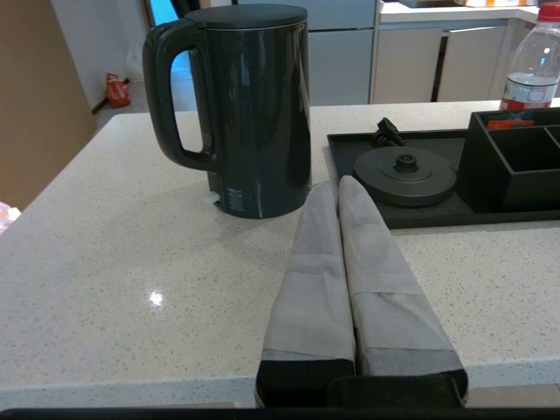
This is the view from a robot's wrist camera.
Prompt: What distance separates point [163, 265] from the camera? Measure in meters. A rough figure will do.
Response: 0.42 meters or so.

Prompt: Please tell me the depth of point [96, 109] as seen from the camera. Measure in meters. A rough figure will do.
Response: Depth: 3.28 meters.

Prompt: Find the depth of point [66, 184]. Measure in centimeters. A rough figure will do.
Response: I'd estimate 58 centimeters.

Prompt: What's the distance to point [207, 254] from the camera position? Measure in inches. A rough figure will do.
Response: 17 inches.

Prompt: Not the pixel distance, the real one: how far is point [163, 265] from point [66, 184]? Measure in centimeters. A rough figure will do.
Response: My estimate is 26 centimeters.

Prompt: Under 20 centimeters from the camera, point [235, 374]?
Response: no

